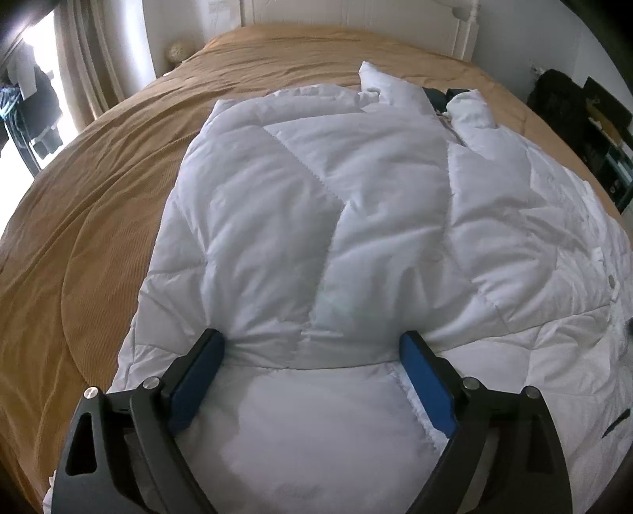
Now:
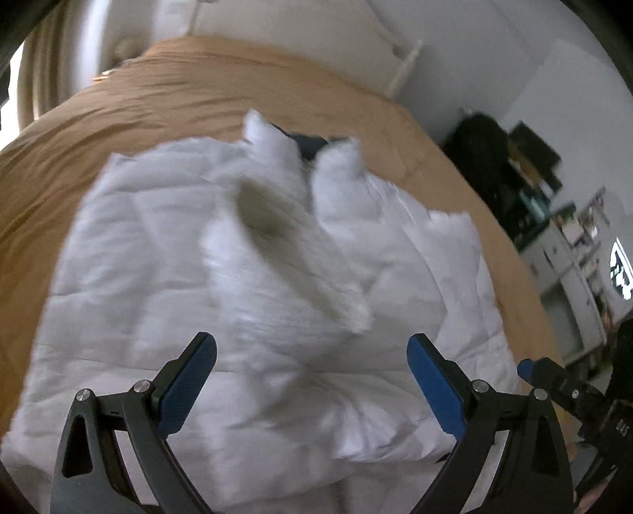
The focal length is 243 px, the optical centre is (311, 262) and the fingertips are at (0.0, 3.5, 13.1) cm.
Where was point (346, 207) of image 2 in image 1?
[500, 153]
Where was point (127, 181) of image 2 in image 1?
[250, 115]
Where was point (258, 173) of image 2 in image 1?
[403, 114]
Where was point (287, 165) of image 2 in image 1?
[426, 110]
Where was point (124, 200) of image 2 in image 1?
[253, 133]
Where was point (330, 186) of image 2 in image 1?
[478, 133]
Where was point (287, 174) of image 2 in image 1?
[430, 118]
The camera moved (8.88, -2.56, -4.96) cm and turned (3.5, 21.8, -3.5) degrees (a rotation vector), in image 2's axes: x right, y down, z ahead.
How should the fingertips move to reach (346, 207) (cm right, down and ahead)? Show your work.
In image 1: (500, 153)
Lens distortion: too large to triangulate
Depth ≈ 32.4 cm
Right of the camera ≈ 4.7 cm
Down from the camera ≈ -7.5 cm
From the fingertips = (right, down, depth) - fingertips = (4.7, -7.5, 32.4) - (0.0, 3.5, 13.1) = (4.7, -11.0, 19.3) cm
Between the fingers? no
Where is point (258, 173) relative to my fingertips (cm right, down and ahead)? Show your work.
In image 1: (403, 114)
Lens distortion: too large to triangulate
Depth ≈ 30.1 cm
Right of the camera ≈ -7.0 cm
Down from the camera ≈ -11.8 cm
From the fingertips = (right, down, depth) - fingertips = (-7.0, -11.8, 30.1) - (0.0, 3.5, 13.1) = (-7.0, -15.3, 17.0) cm
Between the fingers? no
